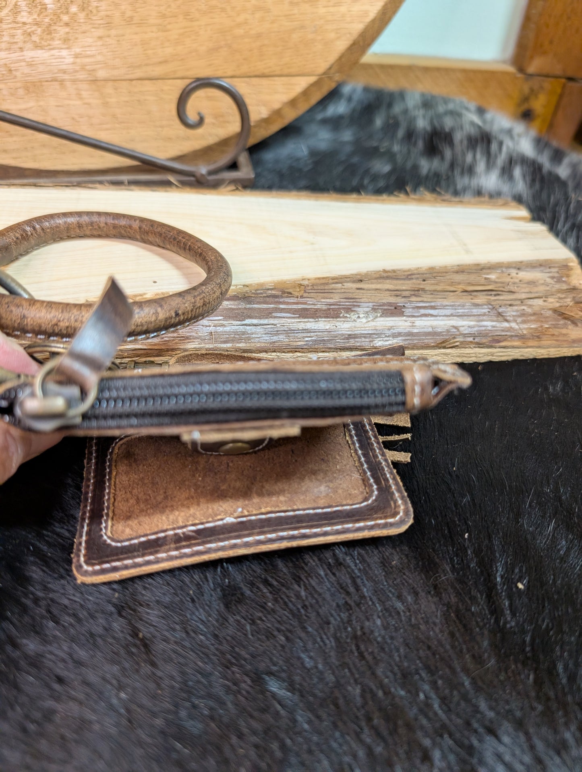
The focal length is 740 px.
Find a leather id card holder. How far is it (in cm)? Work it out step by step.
Pixel: (230, 500)
Endpoints: (79, 519), (397, 479)
Apparent span = sqrt((397 - 79)**2 + (519 - 479)**2) = 321 px
Real span ~ 11.8 cm
Distance = focal length * real span / apparent span = 740 * 11.8 / 321 = 27.2 cm
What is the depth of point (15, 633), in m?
0.25
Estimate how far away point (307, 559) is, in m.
0.27
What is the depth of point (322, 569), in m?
0.27
